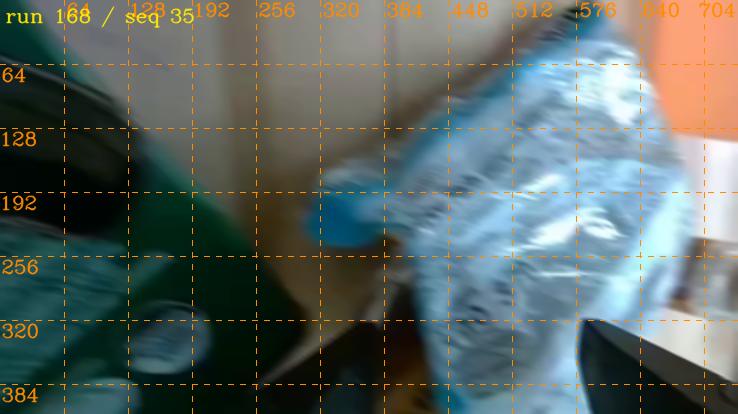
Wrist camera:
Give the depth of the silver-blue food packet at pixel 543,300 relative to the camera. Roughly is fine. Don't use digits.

Five inches.

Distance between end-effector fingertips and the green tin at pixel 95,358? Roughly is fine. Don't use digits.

Three inches.

